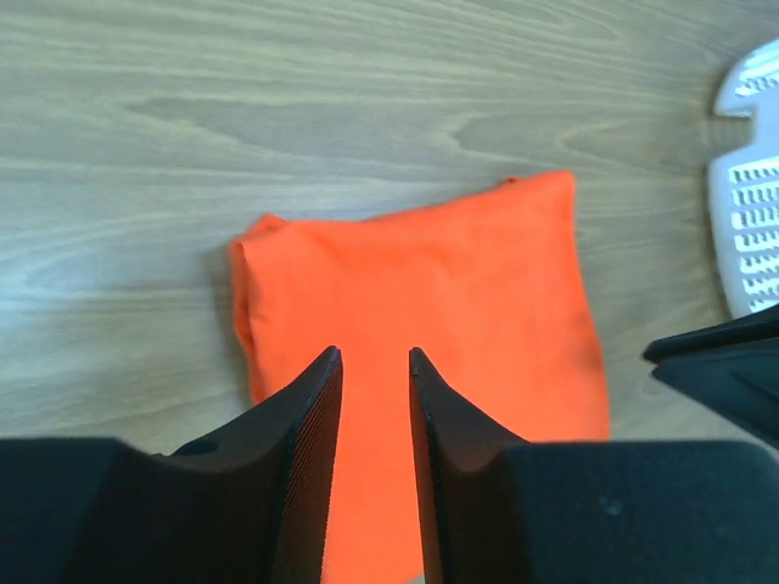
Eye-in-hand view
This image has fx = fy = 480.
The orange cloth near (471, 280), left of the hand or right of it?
right

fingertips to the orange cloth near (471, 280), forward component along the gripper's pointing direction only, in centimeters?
roughly 10.6 cm

